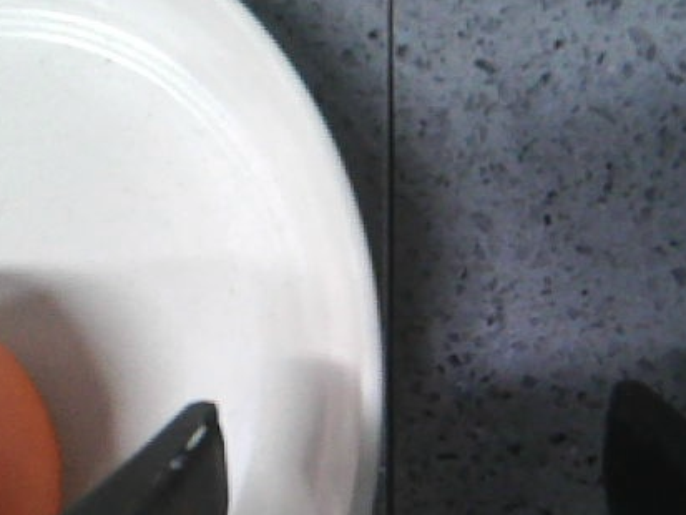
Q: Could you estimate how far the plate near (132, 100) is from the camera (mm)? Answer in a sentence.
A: Seen from the camera, the plate near (132, 100) lies at a depth of 169 mm.
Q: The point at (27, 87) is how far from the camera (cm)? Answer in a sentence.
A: The depth of the point at (27, 87) is 17.9 cm.
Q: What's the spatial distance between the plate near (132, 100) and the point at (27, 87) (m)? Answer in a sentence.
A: A straight line from the plate near (132, 100) to the point at (27, 87) would be 0.026 m long.
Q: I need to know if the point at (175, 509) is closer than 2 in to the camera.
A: Nope
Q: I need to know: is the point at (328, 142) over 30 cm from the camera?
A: Nope
